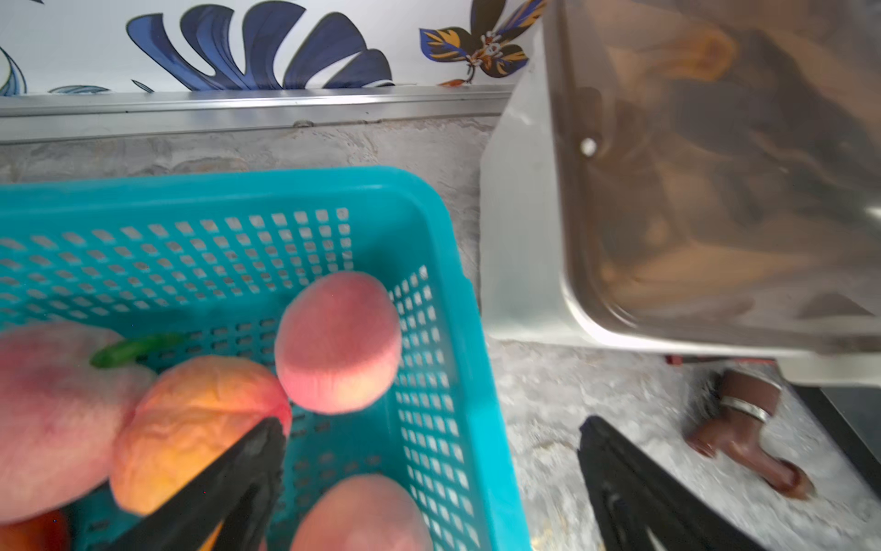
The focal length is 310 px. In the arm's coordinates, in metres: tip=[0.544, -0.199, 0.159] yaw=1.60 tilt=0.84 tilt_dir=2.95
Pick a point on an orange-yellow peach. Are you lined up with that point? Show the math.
Orange-yellow peach: pixel (190, 430)
Going straight down, the gripper lands at: (388, 404)
Gap right in the picture ≈ -0.095 m
Gap up in the picture ≈ -0.004 m
Picture right, in the arm's axes = (cos(yaw), sin(yaw)) = (cos(1.60), sin(1.60)) = (-0.029, 1.000)
Picture up, in the arm's axes = (-sin(yaw), cos(yaw)) = (-1.000, -0.029)
Move = gap right × picture right + gap up × picture up = -0.095 × (-0.029, 1.000) + (-0.004) × (-1.000, -0.029) = (0.007, -0.095) m
Target = tip + move = (0.544, -0.199) + (0.007, -0.095) = (0.551, -0.294) m
Length of the move = √(0.007² + (-0.095)²) = 0.095 m
Lined up (within 0.02 m)? 0.095 ≥ 0.02, so no
